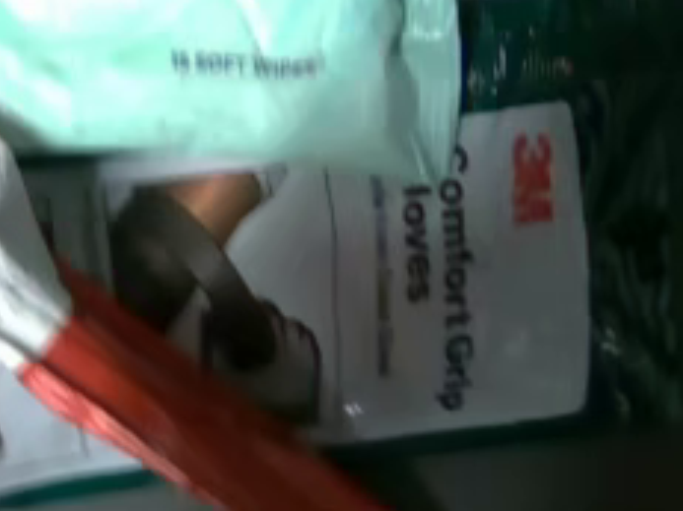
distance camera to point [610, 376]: 7.6in
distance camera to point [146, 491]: 7.0in
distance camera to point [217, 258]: 6.5in
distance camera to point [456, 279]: 7.0in
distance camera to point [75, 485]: 6.8in
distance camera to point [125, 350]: 5.6in
